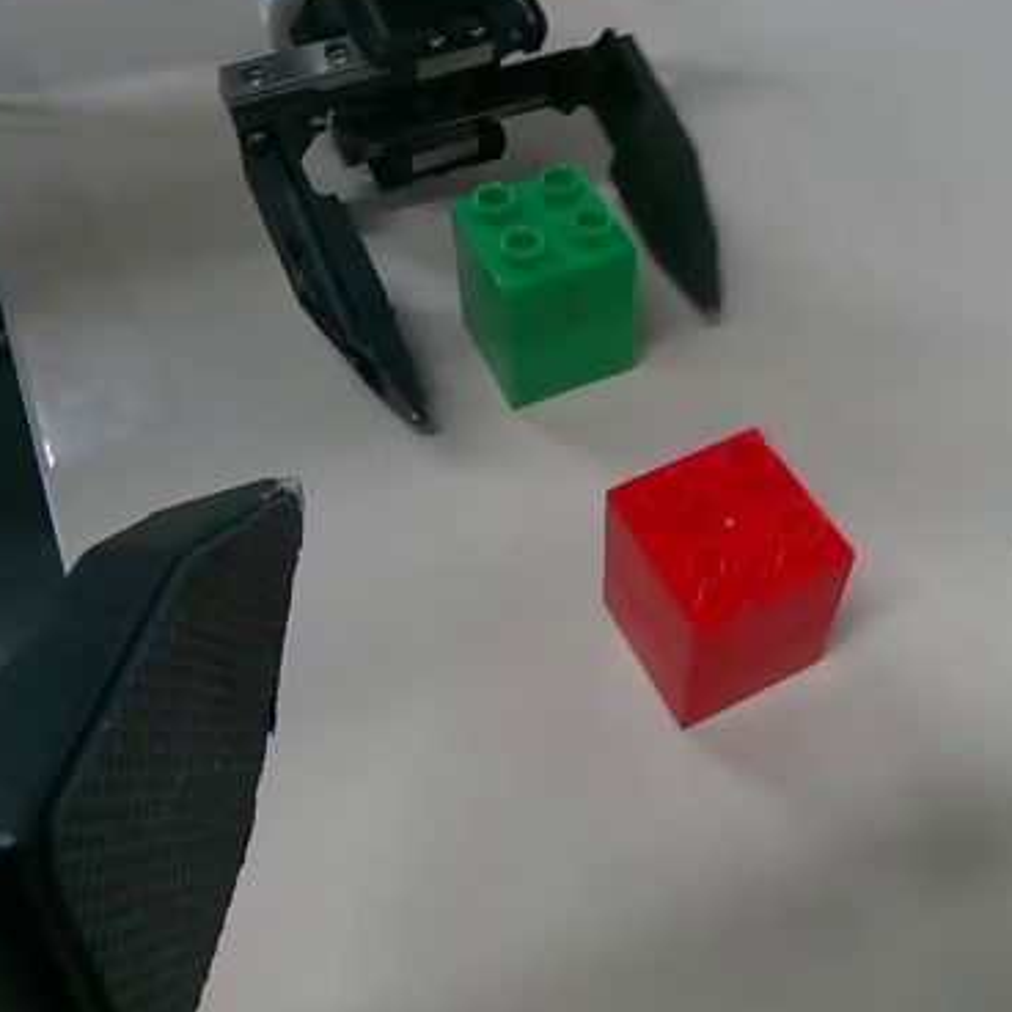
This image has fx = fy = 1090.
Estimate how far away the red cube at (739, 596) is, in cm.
19.2
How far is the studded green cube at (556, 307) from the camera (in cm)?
23.5
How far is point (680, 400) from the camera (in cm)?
24.1
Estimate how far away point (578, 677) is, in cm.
19.7
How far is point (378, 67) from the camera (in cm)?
23.9
